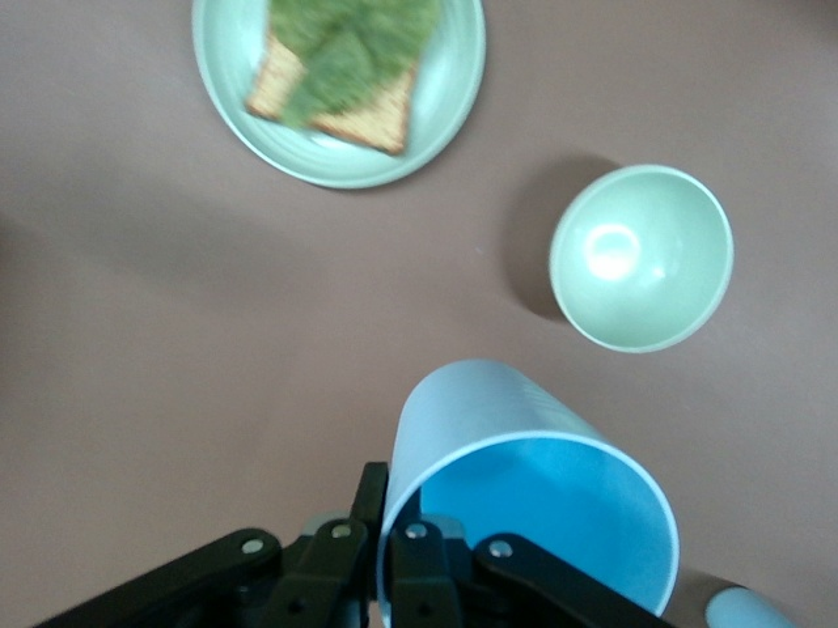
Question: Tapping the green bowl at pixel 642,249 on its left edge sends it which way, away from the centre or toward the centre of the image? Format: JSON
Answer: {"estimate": "away from the centre"}

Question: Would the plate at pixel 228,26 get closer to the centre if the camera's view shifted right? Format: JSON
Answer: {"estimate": "no"}

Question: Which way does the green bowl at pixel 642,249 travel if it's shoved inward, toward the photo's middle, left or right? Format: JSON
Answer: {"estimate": "left"}

